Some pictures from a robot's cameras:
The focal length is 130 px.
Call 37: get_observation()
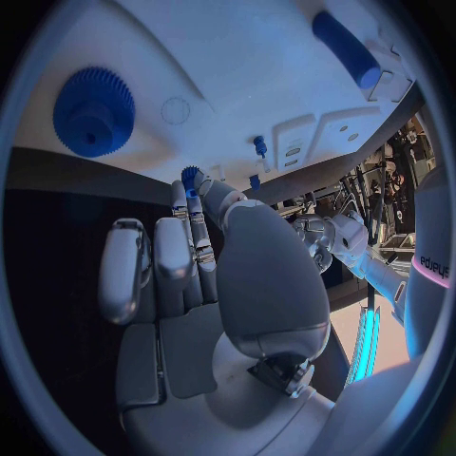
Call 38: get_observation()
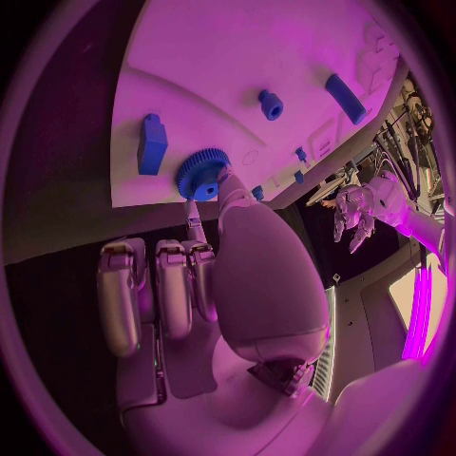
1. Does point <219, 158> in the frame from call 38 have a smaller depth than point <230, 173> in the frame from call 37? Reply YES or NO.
YES
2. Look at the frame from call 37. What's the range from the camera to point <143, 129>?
8.3 cm
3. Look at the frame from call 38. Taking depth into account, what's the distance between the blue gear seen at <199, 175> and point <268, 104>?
7.5 cm
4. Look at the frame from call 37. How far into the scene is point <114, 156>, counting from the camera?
9.1 cm
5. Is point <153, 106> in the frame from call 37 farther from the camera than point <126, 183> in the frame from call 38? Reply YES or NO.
NO
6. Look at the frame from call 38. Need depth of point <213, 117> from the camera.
8.2 cm
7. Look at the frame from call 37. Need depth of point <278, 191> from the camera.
42.3 cm
